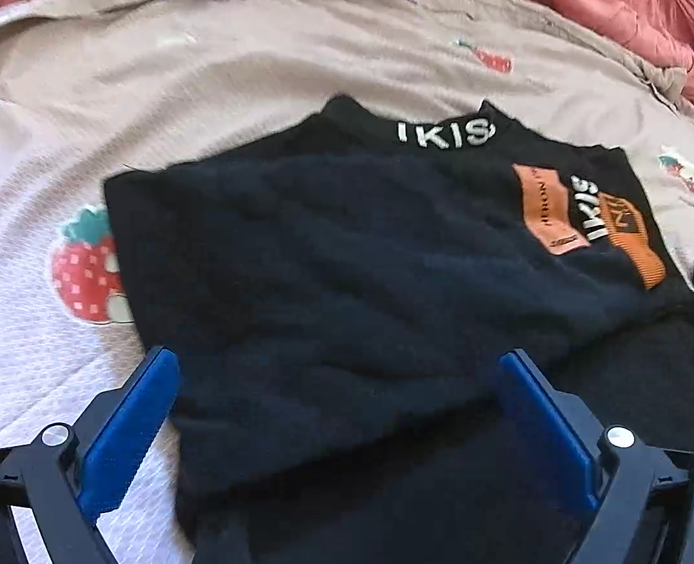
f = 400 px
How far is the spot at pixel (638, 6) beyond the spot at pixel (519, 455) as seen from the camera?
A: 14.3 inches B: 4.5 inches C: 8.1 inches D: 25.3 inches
A
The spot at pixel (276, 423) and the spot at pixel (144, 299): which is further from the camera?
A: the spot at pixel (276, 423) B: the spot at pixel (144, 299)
B
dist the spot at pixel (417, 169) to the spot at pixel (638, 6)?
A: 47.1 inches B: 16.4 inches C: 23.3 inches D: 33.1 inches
D
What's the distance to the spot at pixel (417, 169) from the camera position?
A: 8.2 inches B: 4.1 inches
A
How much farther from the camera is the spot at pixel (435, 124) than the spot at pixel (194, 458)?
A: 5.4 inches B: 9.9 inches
A
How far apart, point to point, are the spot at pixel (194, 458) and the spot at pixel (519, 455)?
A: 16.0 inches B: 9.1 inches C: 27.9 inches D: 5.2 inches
D
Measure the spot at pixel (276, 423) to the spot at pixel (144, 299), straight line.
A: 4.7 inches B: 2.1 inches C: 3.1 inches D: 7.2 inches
C
